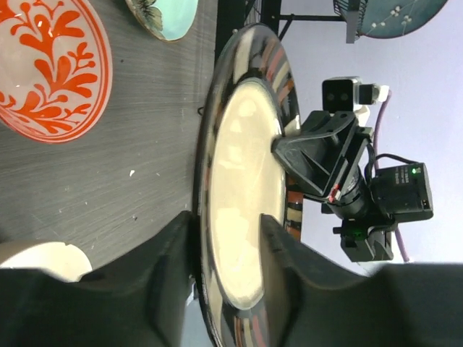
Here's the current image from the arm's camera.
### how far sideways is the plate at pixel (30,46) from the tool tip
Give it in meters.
Left 0.153 meters

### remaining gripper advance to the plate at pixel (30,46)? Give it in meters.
0.149 meters

